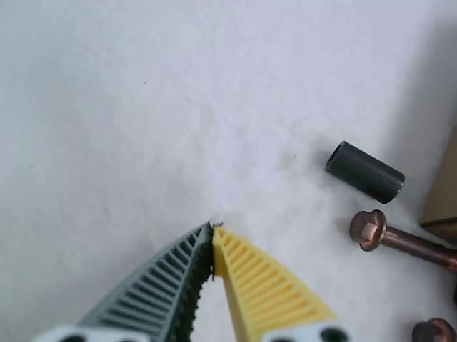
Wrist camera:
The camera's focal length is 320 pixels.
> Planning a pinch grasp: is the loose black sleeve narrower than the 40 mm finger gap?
yes
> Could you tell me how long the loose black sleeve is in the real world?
35 mm
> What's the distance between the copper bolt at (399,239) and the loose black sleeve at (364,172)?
35 mm
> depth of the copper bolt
152 mm
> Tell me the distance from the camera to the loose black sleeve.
156 mm
